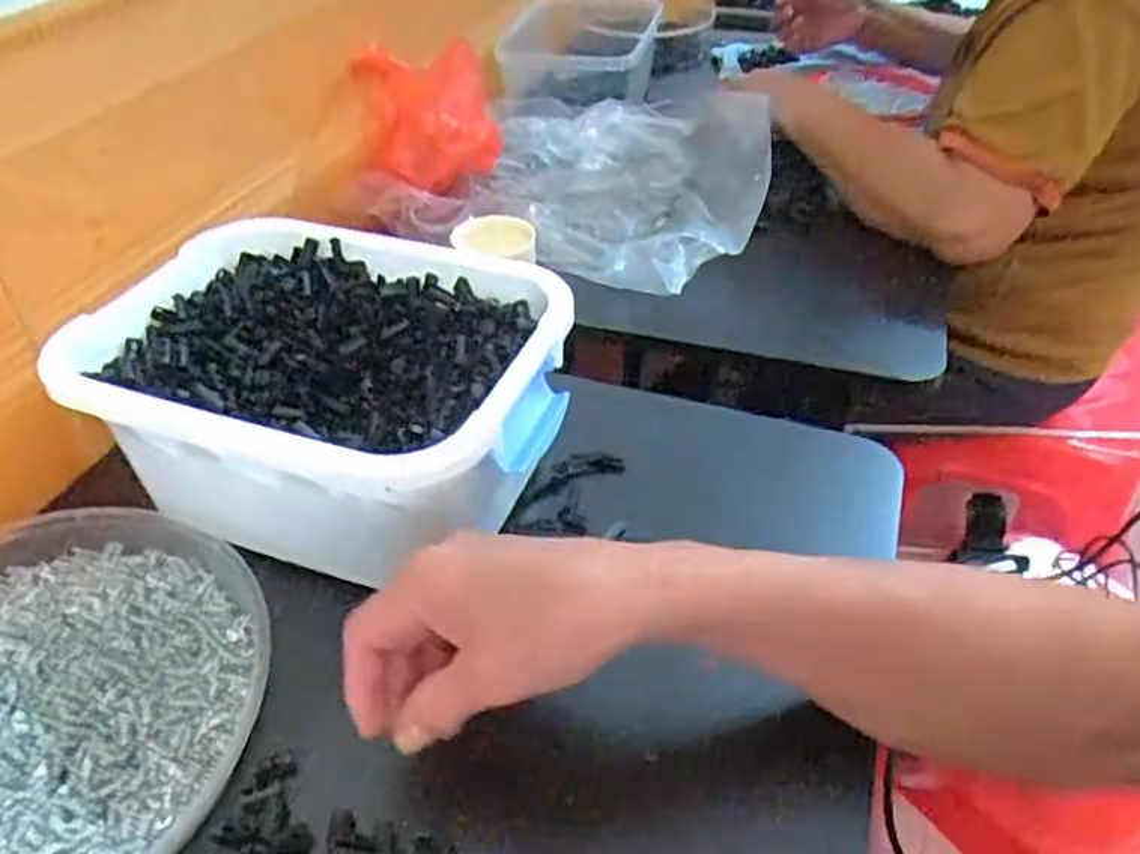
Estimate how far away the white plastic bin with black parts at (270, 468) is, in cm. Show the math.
Endpoints: (43, 344), (551, 445)
Actual span ≈ 29.8 cm
Apparent span = √((551 - 43)² + (445 - 344)²) = 518 px
Focal length ≈ 850 px
Depth = focal length · actual span / apparent span = 850 · 29.8 / 518 = 48.9 cm
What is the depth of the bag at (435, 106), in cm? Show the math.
Endpoints: (352, 59), (492, 168)
Actual span ≈ 15.4 cm
Apparent span = √((492 - 352)² + (168 - 59)²) = 177 px
Depth = focal length · actual span / apparent span = 850 · 15.4 / 177 = 74.0 cm
